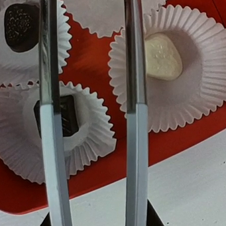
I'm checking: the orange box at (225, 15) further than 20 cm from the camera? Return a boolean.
false
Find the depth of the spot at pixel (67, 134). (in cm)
14.4 cm
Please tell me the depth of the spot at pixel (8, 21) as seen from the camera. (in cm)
12.6 cm
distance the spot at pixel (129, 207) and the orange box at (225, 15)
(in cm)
13.2 cm
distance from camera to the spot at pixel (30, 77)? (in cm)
12.9 cm
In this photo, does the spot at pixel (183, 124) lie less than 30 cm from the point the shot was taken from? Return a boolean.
true
